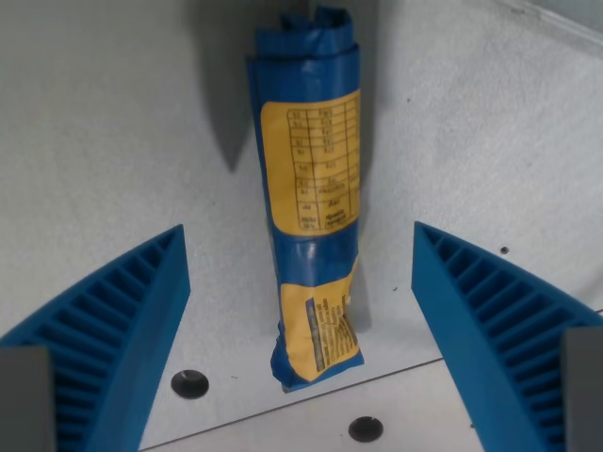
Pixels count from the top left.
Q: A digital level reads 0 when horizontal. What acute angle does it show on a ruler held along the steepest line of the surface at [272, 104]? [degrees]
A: 38
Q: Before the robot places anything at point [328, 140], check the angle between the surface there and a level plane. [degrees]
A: 15
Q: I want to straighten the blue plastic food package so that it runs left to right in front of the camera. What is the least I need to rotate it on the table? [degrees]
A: 86
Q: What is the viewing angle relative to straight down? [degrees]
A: 28
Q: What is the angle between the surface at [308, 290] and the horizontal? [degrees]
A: 8
